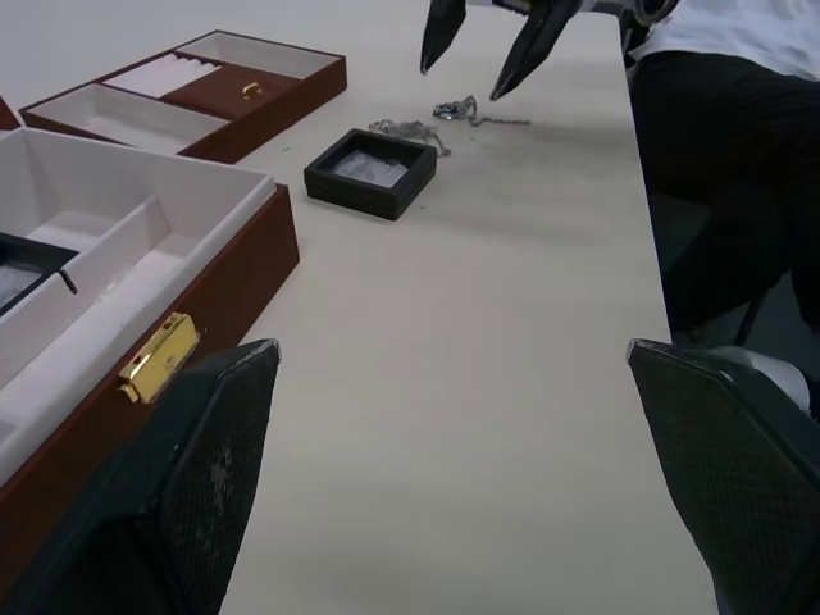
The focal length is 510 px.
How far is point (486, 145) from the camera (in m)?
0.39
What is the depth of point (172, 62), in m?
0.45
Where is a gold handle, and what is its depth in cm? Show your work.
Position in the image: (160, 358)
Endpoints: (128, 396), (193, 322)
Apparent size = sqrt((193 - 128)^2 + (396 - 322)^2) = 98 px
True size ≈ 3.6 cm
Distance from the camera = focal length * true size / apparent size = 510 * 3.6 / 98 = 18.7 cm
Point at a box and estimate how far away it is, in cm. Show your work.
Position in the image: (386, 201)
Endpoints: (316, 159), (424, 186)
Apparent size = sqrt((424 - 316)^2 + (186 - 159)^2) = 111 px
True size ≈ 7.4 cm
Distance from the camera = focal length * true size / apparent size = 510 * 7.4 / 111 = 34.0 cm
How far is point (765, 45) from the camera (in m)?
0.91
